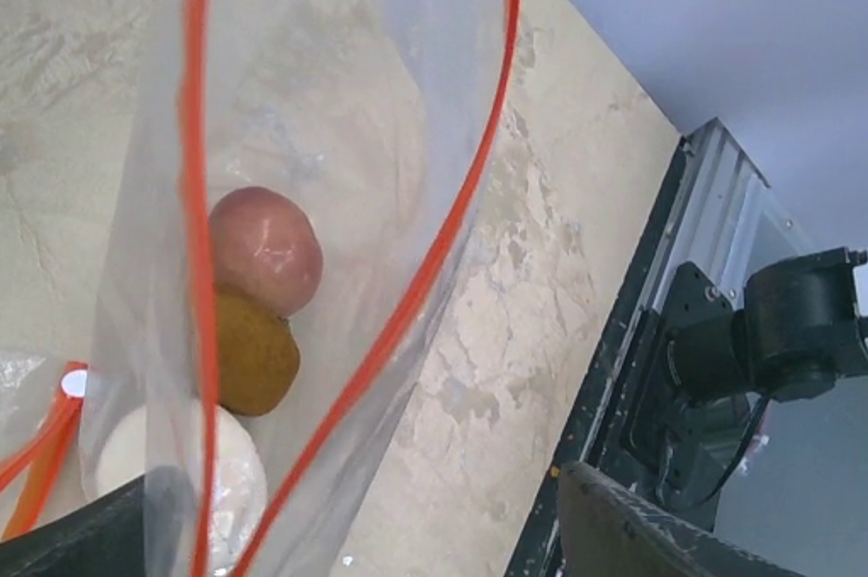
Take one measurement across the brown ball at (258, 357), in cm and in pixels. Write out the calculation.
Physical span ~ 5.4 cm
Edges: (257, 303), (261, 415)
Span in pixels = sqrt((261 - 257)**2 + (415 - 303)**2) = 112 px
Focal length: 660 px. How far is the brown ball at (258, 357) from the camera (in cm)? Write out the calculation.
Depth = focal length * physical span / span in pixels = 660 * 5.4 / 112 = 31.8 cm
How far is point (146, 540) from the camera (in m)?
0.124
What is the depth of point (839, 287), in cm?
41.1
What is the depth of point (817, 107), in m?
0.621
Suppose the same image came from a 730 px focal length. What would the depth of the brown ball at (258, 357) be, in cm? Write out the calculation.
Depth = focal length * physical span / span in pixels = 730 * 5.4 / 112 = 35.2 cm
